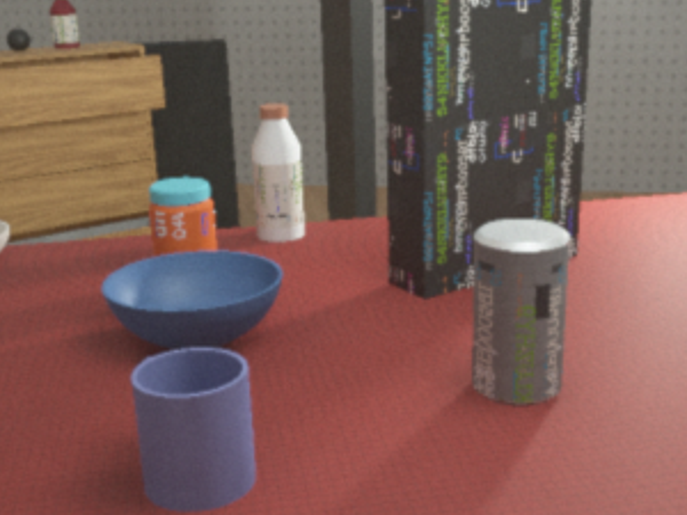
Of the two, the surface at (95, 67) and the box at (482, 108), which is closest to the camera?
Answer: The box at (482, 108) sits closer.
Of the two, the can at (518, 310) and the surface at (182, 511), which is closest to the camera?
Answer: The surface at (182, 511) sits closer.
Of the two, the surface at (259, 149) and the surface at (269, 303), which is closest to the camera?
Answer: The surface at (269, 303) sits closer.
